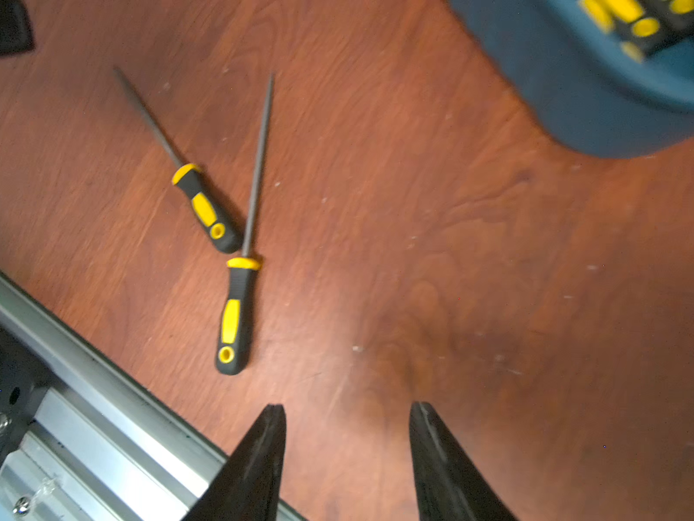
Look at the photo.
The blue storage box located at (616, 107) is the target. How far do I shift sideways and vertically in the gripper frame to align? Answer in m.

0.101 meters right / 0.086 meters up

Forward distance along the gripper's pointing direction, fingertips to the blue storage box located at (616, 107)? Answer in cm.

approx. 6.4 centimeters

